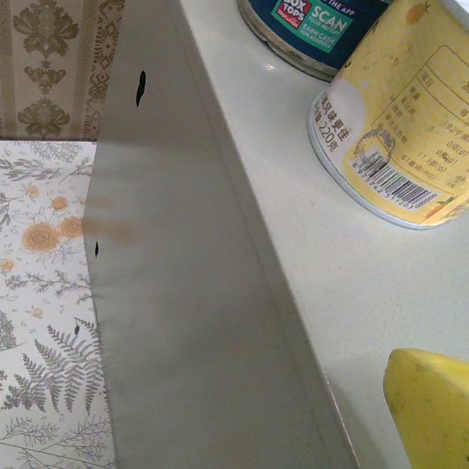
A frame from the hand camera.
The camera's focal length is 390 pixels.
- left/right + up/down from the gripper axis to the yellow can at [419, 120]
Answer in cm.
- The gripper should go 7.1 cm to the right and 5.1 cm up.
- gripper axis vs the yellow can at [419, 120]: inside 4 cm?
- no
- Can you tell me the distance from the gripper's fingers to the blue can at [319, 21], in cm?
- Distance is 14.8 cm.
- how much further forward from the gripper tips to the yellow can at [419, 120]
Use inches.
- Around 2.0 in to go.
